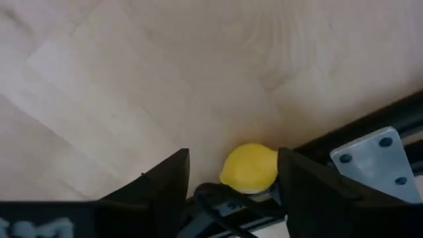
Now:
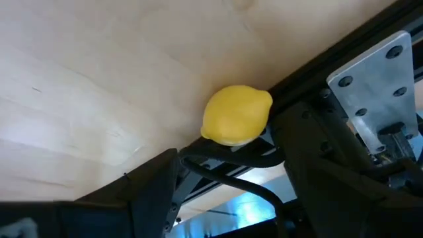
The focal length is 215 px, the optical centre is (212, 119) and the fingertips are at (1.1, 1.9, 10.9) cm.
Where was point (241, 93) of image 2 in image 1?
[258, 150]
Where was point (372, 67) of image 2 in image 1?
[368, 151]
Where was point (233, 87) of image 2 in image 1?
[252, 145]
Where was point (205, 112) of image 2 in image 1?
[226, 161]
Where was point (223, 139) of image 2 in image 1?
[237, 185]
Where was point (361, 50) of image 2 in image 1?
[358, 136]
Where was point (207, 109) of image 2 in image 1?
[229, 157]
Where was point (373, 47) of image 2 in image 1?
[367, 135]
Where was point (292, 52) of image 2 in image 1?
[304, 128]
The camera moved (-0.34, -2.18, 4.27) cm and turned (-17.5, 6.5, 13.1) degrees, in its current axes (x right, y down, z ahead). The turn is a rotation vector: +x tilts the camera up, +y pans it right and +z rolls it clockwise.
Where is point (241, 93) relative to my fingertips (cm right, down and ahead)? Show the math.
Match in image 1: (258, 150)
Lens distortion: small
With the camera's turn undone = (258, 150) rotated by (17.5, -6.5, -13.1) degrees = (232, 76)
Disparity in y = 76 - 93 = -17 px
Pixels from centre = 76 - 119 = -43 px
Depth = (focal length * move down - pixels from centre * move ahead) / disparity = (215 * (-2.18) - (-43) * 4.27) / (-17) = (-468.7 - (-183.61)) / (-17) = -285.09 / (-17) = 16.8 cm
Right of the camera = (x - centre x) * depth / focal length = (241 - 212) * 16.8 / 215 = 2.3 cm
Down from the camera = (y - centre y) * depth / focal length = (93 - 119) * 16.8 / 215 = -2.0 cm
Offset = (right, down, depth) - fingertips = (2.3, -2.0, 16.8) - (1.1, 1.9, 10.9) = (1.2, -3.9, 5.9) cm
Would the fingertips close on that exact spot? no
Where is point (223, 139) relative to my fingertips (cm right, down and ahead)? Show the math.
Match in image 1: (237, 185)
Lens distortion: small
With the camera's turn undone = (237, 185) rotated by (17.5, -6.5, -13.1) degrees = (218, 113)
Disparity in y = 113 - 139 = -26 px
Pixels from centre = 113 - 119 = -6 px
Depth = (focal length * move down - pixels from centre * move ahead) / disparity = (215 * (-2.18) - (-6) * 4.27) / (-26) = (-468.7 - (-25.62)) / (-26) = -443.08 / (-26) = 17.0 cm
Right of the camera = (x - centre x) * depth / focal length = (223 - 212) * 17.0 / 215 = 0.9 cm
Down from the camera = (y - centre y) * depth / focal length = (139 - 119) * 17.0 / 215 = 1.6 cm
Offset = (right, down, depth) - fingertips = (0.9, 1.6, 17.0) - (1.1, 1.9, 10.9) = (-0.2, -0.3, 6.1) cm
Would the fingertips close on that exact spot? no
